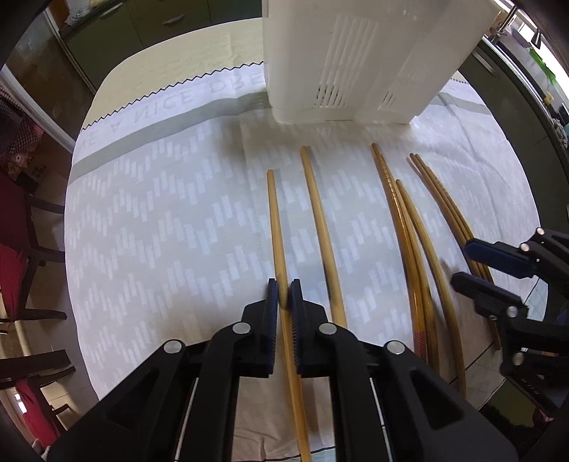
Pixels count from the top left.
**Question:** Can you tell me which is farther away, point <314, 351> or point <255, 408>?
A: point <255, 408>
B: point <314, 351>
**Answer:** A

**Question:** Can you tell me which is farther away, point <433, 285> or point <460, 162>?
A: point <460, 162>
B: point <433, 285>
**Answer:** A

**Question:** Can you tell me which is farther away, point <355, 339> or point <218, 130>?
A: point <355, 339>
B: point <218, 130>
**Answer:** B

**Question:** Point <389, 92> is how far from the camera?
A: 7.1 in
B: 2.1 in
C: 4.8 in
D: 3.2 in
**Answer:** C

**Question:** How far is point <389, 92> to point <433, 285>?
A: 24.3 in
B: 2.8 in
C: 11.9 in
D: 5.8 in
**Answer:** D

